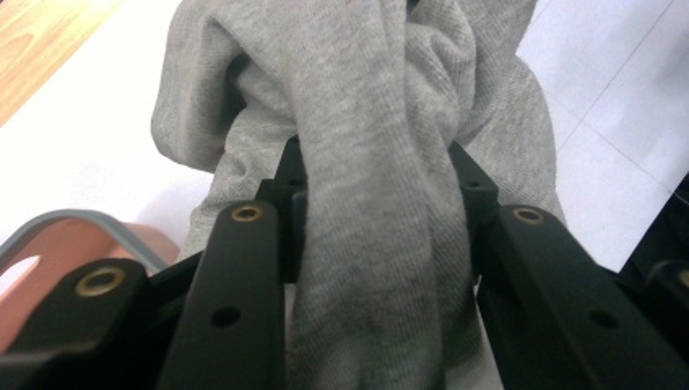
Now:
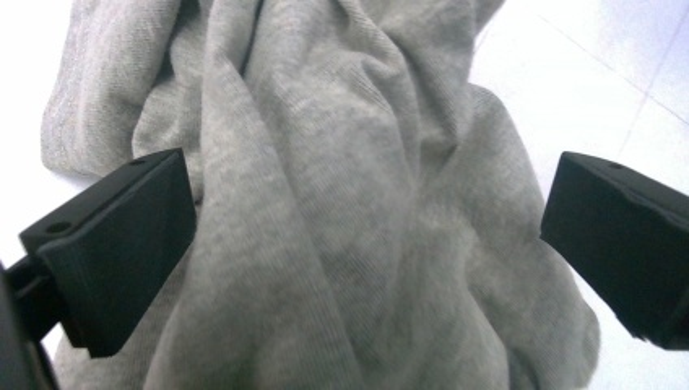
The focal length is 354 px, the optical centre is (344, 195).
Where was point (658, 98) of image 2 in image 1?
[588, 123]
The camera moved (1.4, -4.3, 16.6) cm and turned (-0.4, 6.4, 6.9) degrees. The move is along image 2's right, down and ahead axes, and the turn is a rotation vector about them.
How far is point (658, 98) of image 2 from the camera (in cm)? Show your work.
Match in image 1: (588, 123)
Lens distortion: small
Corrected for the turn = (588, 123) rotated by (0.4, -6.4, -6.9) degrees = (524, 100)
Parallax in x = 524 - 658 = -134 px
Pixels from centre = 524 - 344 = 180 px
Depth = (focal length × move right - pixels from centre × move ahead) / parallax = (354 × 1.4 - 180 × 16.6) / (-134) = (495.6 - 2988) / (-134) = -2492.4 / (-134) = 18.6 cm
